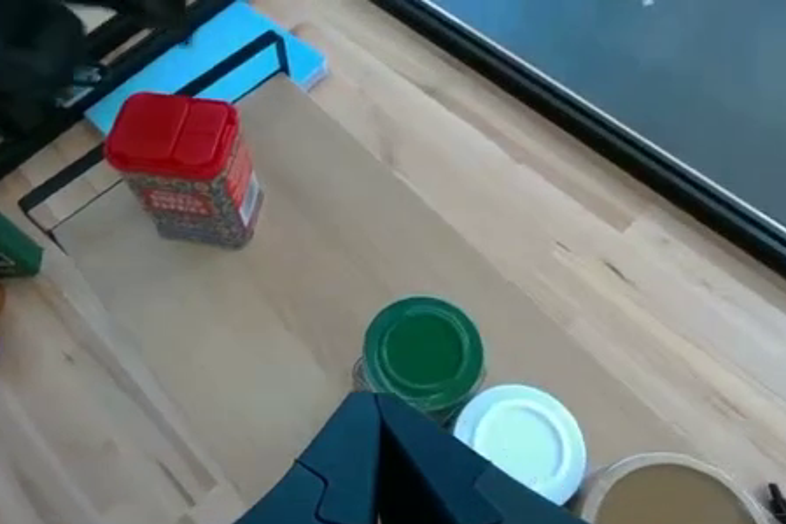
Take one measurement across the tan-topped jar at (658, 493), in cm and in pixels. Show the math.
Actual span ≈ 5.0 cm
Edges: (582, 493), (748, 493)
Span in pixels = 748 − 582 = 166 px
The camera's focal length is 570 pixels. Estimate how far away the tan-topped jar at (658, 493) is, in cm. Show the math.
Depth = focal length × actual span / span in pixels = 570 × 5.0 / 166 = 17.2 cm
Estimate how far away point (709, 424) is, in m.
0.428
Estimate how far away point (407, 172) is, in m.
0.539
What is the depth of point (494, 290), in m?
0.331
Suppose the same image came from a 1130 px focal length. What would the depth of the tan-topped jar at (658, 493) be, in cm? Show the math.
Depth = focal length × actual span / span in pixels = 1130 × 5.0 / 166 = 34.0 cm
